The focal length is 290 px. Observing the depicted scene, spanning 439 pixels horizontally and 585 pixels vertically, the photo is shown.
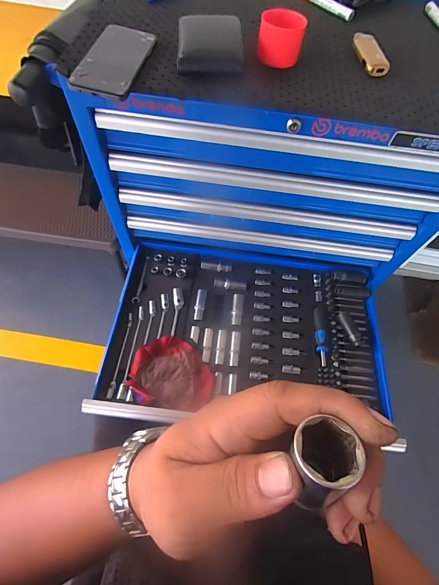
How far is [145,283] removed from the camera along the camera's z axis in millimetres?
710

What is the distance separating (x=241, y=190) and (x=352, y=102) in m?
0.321

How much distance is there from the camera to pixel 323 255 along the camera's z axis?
0.774 meters

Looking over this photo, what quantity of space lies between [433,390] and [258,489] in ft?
4.835

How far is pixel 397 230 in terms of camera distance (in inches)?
24.21

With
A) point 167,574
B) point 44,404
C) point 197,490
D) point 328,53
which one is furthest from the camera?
point 44,404

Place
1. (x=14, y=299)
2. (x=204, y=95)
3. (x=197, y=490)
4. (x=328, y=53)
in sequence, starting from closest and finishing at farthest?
(x=197, y=490) < (x=204, y=95) < (x=328, y=53) < (x=14, y=299)

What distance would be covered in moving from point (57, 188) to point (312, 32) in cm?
102.8

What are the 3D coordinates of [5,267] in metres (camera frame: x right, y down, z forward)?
(-0.965, -0.112, 1.321)

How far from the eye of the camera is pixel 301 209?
0.711 m

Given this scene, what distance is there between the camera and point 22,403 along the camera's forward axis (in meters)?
1.115

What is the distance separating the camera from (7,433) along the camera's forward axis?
1076 millimetres

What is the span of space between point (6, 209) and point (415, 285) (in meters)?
1.829

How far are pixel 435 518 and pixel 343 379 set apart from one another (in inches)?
37.90

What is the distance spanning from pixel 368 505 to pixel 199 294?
0.599m

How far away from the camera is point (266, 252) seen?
795 millimetres

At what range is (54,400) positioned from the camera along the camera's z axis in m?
1.130

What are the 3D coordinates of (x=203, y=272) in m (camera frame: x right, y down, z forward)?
(-0.039, -0.050, 0.725)

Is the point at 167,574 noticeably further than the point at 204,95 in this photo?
No

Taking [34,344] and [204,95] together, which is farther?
[34,344]

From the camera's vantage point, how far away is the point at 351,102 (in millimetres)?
411

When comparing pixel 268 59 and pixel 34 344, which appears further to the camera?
pixel 34 344

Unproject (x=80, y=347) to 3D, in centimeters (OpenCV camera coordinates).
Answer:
(-58.0, 22.8, 121.9)
